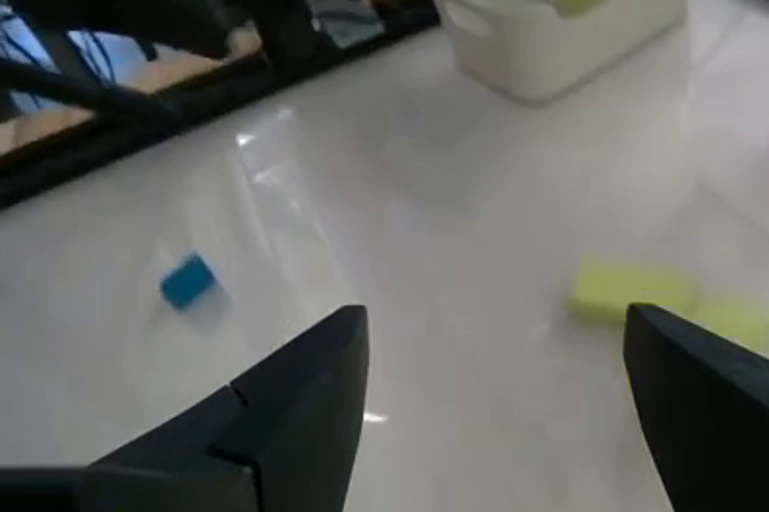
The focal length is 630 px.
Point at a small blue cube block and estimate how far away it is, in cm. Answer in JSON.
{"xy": [192, 277], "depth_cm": 40.4}
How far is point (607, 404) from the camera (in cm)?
29.8
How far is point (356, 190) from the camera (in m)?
0.46
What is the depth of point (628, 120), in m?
0.44
